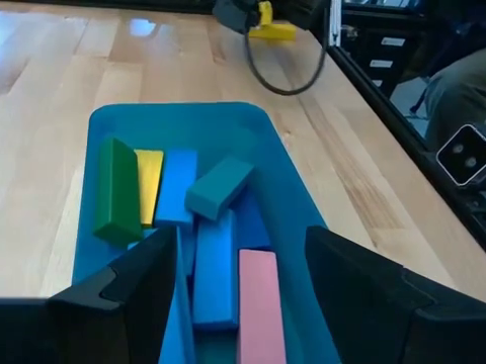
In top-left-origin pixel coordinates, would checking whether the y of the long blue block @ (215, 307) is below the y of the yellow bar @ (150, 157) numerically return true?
no

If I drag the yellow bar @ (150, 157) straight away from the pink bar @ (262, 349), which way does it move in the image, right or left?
left

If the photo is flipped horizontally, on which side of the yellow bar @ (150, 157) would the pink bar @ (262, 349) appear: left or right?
left

